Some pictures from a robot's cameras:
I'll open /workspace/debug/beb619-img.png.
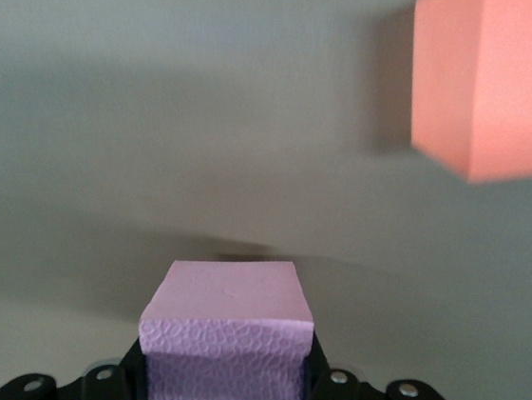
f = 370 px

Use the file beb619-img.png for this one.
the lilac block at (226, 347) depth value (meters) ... 0.12
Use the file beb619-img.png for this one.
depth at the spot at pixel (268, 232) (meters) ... 0.20
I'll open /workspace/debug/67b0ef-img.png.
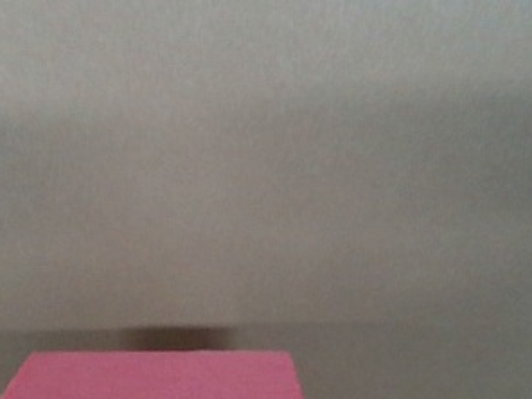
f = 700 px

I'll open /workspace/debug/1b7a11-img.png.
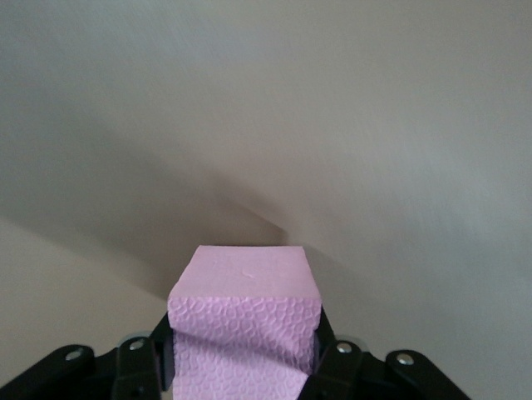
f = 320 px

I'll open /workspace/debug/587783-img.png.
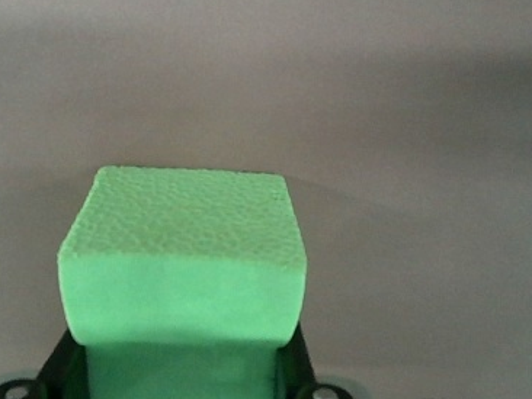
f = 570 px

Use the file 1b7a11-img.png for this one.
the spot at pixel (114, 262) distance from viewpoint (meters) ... 0.20
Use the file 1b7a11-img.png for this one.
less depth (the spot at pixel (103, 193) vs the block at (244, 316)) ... block at (244, 316)
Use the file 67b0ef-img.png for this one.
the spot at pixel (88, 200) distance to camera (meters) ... 0.17
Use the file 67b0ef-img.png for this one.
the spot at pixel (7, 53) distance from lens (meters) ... 0.16
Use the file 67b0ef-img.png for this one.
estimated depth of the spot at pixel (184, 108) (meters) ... 0.17
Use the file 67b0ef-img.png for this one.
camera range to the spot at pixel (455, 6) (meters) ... 0.17
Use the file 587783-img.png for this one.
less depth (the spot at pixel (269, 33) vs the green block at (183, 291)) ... green block at (183, 291)
